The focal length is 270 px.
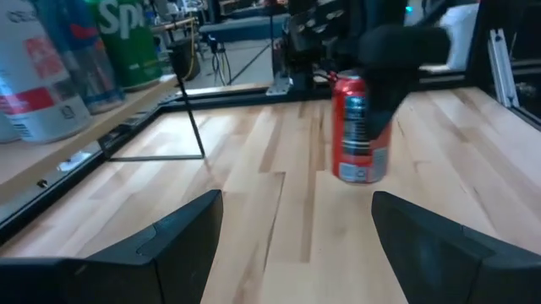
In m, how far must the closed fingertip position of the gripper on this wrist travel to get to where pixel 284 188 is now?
0.264

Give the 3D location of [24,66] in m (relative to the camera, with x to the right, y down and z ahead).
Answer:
(-0.196, -0.070, 0.213)

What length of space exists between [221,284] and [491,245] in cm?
24.4

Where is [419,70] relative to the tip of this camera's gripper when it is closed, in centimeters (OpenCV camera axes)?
(11.1, -8.9, 11.5)

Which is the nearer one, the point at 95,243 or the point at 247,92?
the point at 95,243

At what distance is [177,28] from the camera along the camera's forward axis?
478.0 cm

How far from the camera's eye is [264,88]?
0.703m

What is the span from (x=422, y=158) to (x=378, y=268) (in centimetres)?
20.0

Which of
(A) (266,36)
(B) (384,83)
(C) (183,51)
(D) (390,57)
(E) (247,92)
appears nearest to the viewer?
(D) (390,57)

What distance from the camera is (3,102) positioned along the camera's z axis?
22.0cm

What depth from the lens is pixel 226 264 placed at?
10.99 inches

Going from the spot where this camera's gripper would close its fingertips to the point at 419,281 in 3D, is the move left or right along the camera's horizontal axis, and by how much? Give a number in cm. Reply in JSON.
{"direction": "right", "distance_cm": 3.2}

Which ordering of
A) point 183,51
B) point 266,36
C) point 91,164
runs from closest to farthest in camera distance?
point 91,164 < point 266,36 < point 183,51

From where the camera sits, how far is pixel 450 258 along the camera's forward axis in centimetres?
6.6

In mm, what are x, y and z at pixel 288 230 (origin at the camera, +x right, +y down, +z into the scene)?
(18, 85, 306)

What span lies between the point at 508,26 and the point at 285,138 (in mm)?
455

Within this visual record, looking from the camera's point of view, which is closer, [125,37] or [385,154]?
[385,154]

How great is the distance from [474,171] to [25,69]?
476 mm

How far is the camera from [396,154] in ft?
1.305

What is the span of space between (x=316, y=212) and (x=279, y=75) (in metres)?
0.515

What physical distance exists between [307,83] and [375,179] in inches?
15.38

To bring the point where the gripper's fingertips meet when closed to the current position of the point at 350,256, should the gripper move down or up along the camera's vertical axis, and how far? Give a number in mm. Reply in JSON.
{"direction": "down", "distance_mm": 80}

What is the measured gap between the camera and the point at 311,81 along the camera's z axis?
25.07 inches

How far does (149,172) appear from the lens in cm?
46.4

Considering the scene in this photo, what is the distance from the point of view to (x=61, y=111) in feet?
0.779

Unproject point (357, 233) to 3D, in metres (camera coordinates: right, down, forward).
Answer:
(0.090, 0.083, 0.287)

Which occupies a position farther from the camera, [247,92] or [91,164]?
[247,92]
